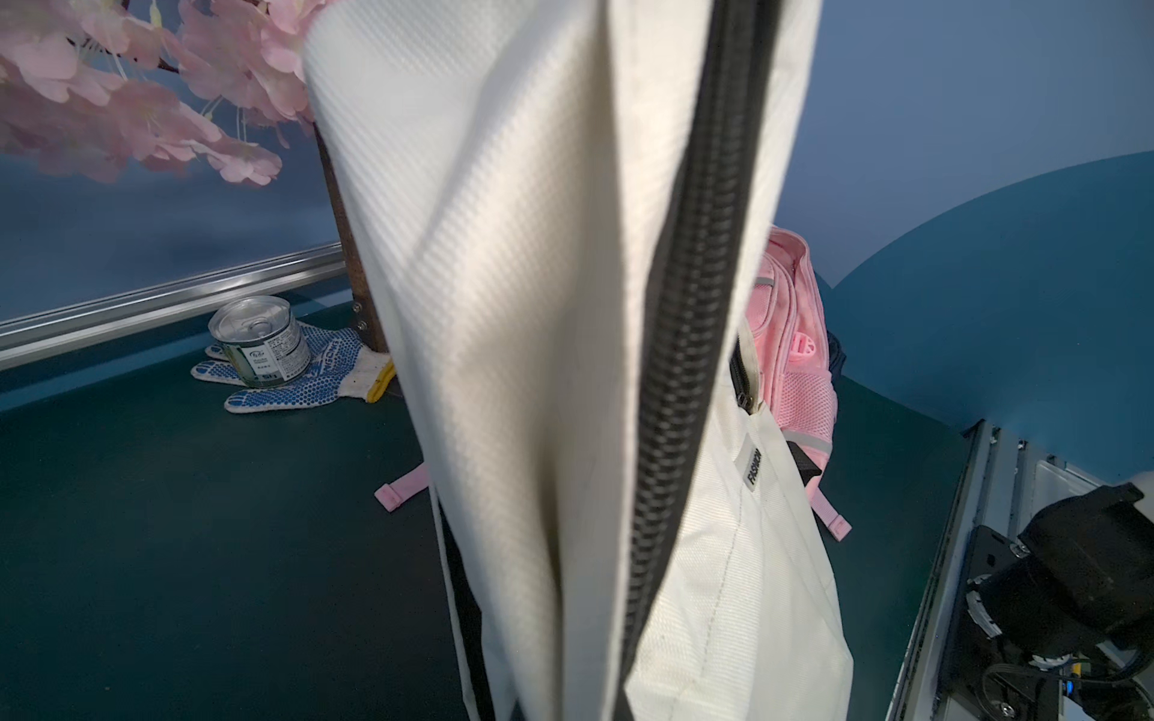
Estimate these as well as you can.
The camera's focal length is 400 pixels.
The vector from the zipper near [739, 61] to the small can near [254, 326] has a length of 49cm.
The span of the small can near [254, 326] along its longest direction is 9cm.
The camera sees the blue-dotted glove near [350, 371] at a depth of 44cm.
